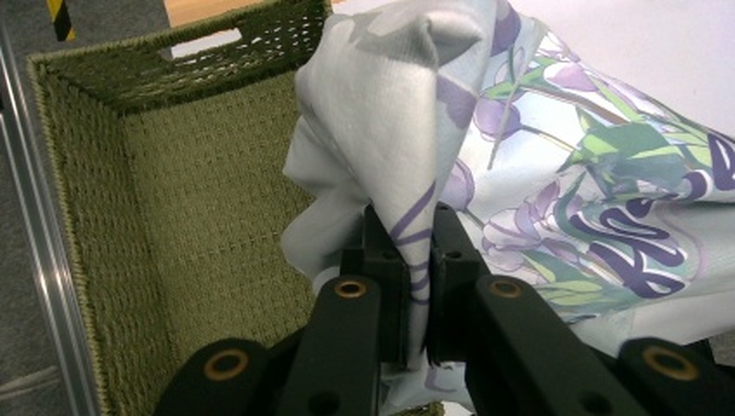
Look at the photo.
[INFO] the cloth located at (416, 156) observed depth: 84 mm.
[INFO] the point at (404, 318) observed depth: 86 mm.
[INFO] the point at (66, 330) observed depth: 1010 mm.
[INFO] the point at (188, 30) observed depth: 328 mm.
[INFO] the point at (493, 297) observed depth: 69 mm.
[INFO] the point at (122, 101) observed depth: 399 mm.
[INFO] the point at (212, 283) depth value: 407 mm.
